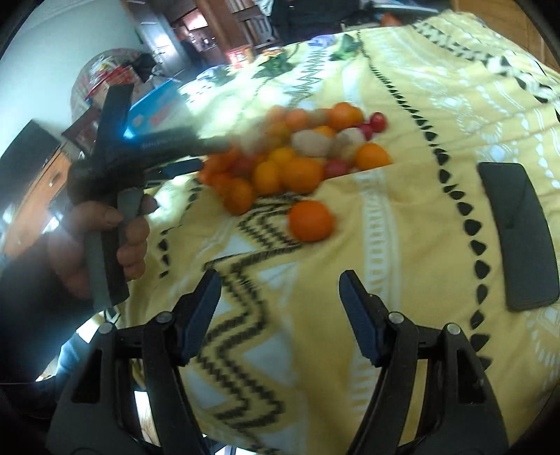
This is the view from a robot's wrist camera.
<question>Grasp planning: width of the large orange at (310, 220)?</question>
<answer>around 38 millimeters</answer>
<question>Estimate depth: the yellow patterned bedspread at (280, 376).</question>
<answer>around 108 millimeters</answer>
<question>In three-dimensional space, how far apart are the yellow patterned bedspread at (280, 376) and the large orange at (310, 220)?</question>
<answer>around 118 millimeters</answer>
